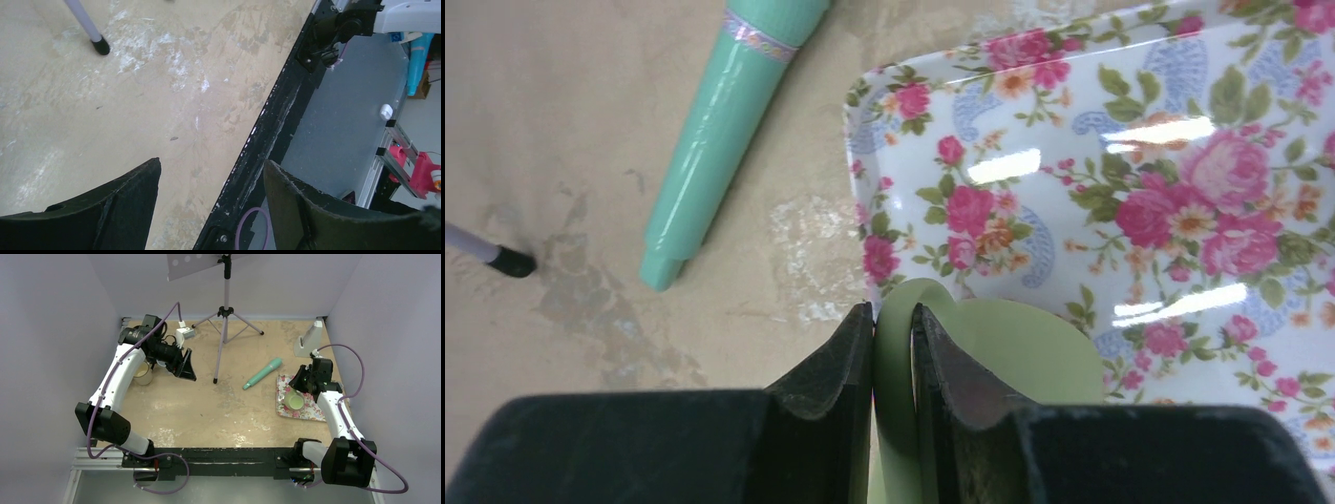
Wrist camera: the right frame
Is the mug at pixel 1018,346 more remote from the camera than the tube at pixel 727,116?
No
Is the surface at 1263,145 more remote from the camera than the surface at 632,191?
No
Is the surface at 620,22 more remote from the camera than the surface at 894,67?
Yes
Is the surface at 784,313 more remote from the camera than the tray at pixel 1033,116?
Yes
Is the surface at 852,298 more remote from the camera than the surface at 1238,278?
Yes
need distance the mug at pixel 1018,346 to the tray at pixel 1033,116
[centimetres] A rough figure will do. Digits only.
11
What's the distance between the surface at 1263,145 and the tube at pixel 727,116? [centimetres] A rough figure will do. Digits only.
24
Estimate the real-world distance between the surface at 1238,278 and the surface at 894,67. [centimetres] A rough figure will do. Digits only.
18
